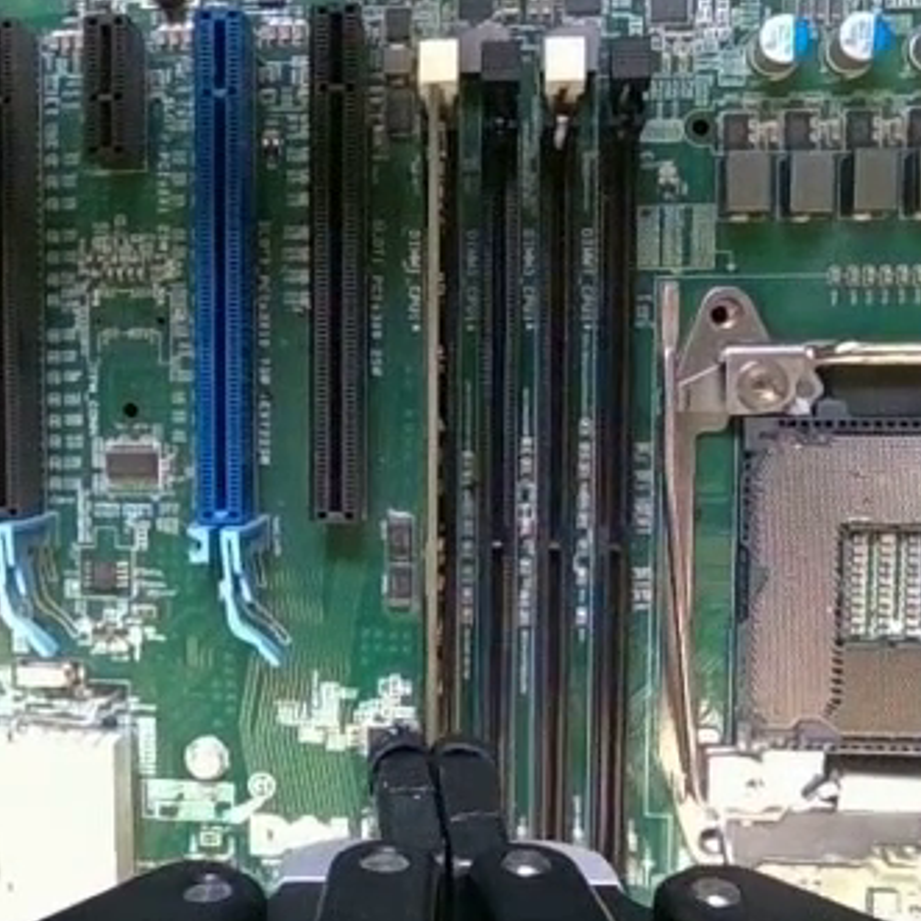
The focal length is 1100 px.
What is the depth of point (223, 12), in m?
0.189
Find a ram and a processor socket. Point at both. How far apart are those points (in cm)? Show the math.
Ram: pixel (438, 396), depth: about 19.5 cm
Processor socket: pixel (889, 591), depth: about 19.0 cm
Difference across the image: about 8.5 cm
Depth difference = 19.5 - 19.0 = 0.5 cm
Total distance = sqrt(difference across the image^2 + depth difference^2) = sqrt(8.5^2 + 0.5^2) = 8.5 cm
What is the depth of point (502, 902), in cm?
10.3
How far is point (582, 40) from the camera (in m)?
0.173
